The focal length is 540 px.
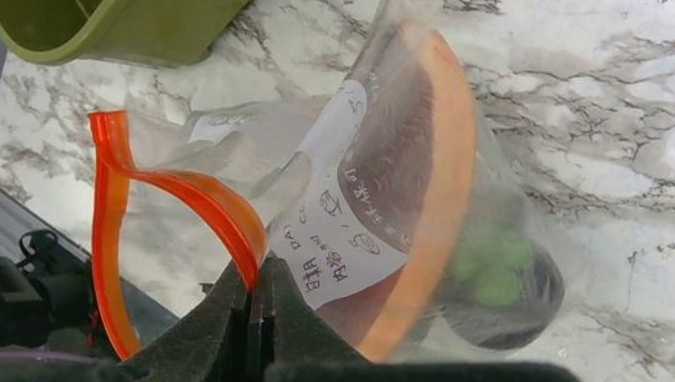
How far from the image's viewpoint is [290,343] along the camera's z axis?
8.4cm

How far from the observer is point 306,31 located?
1.593 ft

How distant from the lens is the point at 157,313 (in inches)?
22.13

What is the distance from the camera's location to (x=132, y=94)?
56.6 cm

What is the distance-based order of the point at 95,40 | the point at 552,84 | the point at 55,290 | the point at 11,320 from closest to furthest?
the point at 95,40, the point at 552,84, the point at 11,320, the point at 55,290

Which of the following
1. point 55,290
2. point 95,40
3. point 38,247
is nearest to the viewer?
point 95,40

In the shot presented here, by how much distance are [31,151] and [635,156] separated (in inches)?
24.79

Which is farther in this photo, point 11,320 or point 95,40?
point 11,320

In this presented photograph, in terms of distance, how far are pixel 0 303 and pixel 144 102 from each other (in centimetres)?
24.2

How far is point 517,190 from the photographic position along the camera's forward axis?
409mm

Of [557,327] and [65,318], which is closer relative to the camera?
[557,327]

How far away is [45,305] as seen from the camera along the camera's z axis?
518 mm

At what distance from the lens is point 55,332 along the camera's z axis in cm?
54.2

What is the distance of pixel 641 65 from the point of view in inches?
15.35

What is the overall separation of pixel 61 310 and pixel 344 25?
407 mm

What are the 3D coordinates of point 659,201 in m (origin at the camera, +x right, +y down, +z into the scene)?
(0.217, 0.007, 0.388)

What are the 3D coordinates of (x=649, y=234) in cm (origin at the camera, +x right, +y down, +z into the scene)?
(21.2, 3.0, 39.1)

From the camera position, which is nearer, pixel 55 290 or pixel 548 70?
pixel 548 70

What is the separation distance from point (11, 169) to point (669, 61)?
0.69 m

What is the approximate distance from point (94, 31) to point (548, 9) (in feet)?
1.07

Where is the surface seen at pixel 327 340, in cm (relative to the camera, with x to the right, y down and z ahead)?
(-0.2, 2.4, 8.7)

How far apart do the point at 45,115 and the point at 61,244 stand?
0.16m

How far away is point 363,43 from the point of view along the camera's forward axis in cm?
46.4
